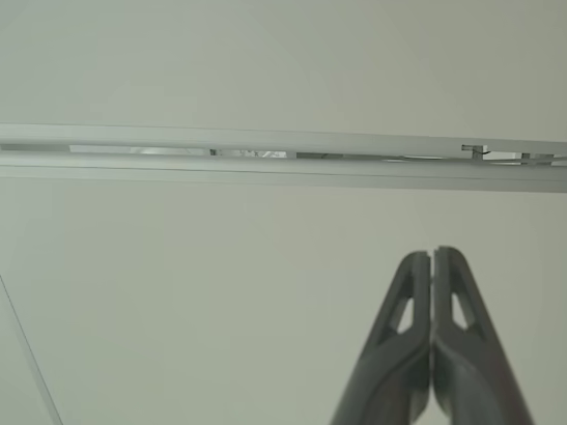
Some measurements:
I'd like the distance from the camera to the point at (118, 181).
0.843 m
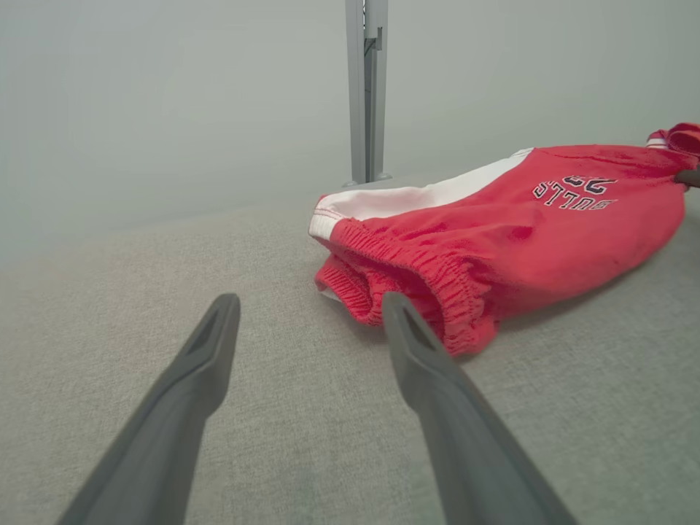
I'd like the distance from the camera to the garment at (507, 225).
0.213 m
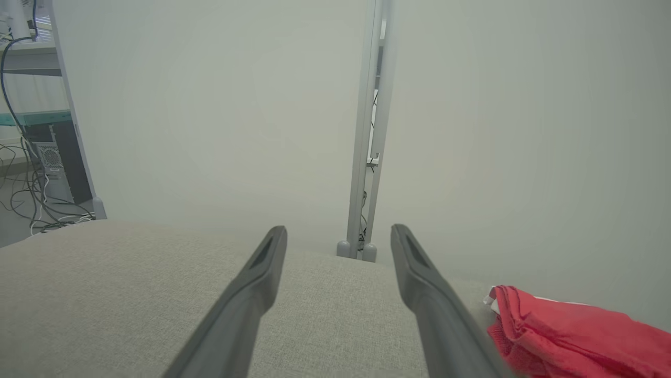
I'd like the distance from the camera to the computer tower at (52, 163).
1.198 m
